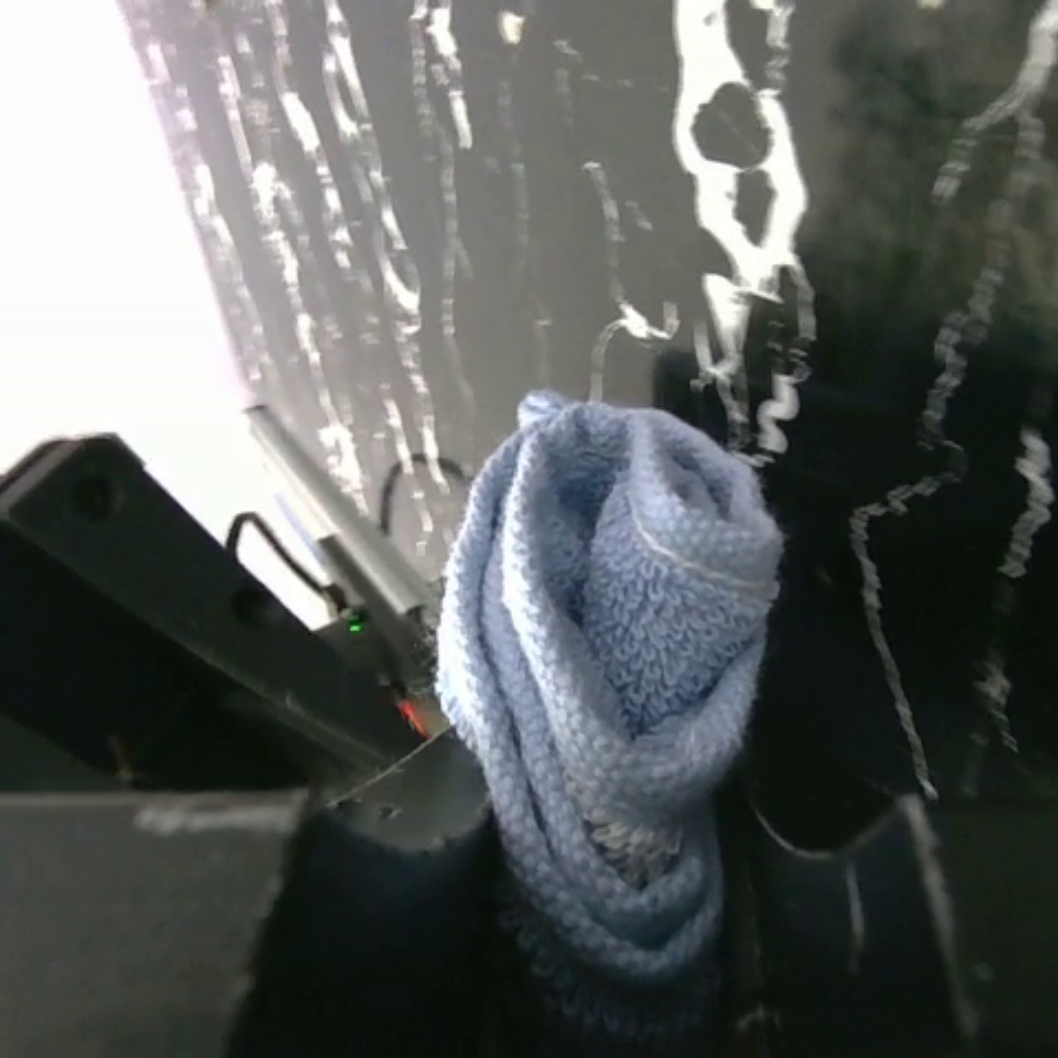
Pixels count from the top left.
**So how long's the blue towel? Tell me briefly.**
Around 0.068 m long.

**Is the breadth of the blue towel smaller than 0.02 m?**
no

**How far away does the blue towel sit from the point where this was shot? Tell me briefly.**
That's 0.095 m.

